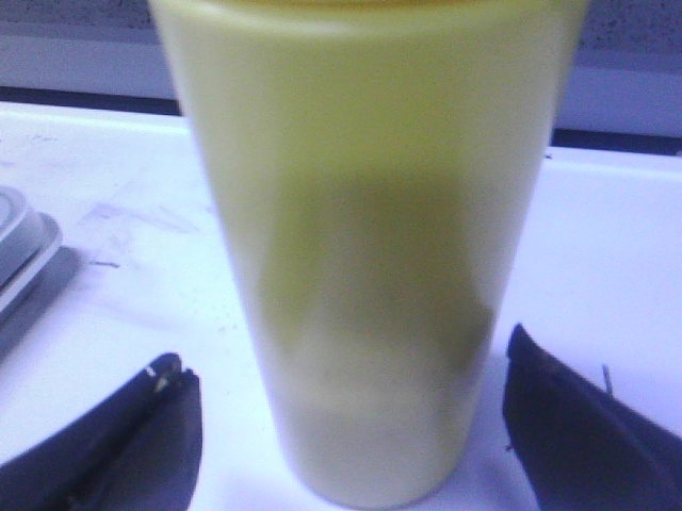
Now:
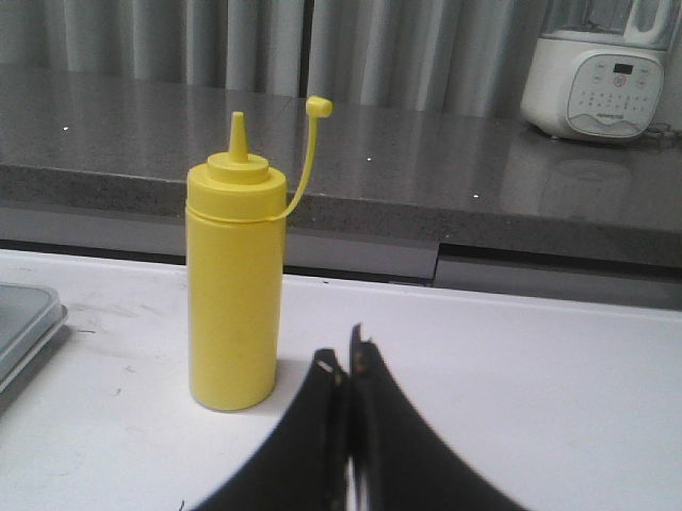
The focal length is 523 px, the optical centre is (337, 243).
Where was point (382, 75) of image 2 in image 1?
out of view
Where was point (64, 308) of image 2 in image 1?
[51, 221]
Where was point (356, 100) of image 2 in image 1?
out of view
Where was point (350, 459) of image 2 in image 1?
on the gripper
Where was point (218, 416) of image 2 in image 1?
out of view
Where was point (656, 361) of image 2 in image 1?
out of view
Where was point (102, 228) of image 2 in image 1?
[147, 63]
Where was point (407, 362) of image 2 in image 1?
out of view
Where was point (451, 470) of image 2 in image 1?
on the gripper
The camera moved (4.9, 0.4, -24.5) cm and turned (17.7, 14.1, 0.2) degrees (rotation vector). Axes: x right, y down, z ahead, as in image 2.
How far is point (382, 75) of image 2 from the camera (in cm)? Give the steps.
In image 1: out of view, so can't triangulate
Estimated depth: about 108.7 cm
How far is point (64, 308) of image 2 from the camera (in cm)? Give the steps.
In image 1: (51, 221)
Lens distortion: small
Corrected for the turn = (51, 221) rotated by (-17.7, -14.1, -0.2) degrees = (-165, 401)
Shift in x = -165 - 64 = -229 px
Pixels from centre = -165 - 337 = -502 px
Depth = (focal length * move right - pixels from centre * move ahead) / shift = (523 * 4.9 - (-502) * (-24.5)) / (-229) = (2562.7 - 12299) / (-229) = -9736.3 / (-229) = 42.5 cm
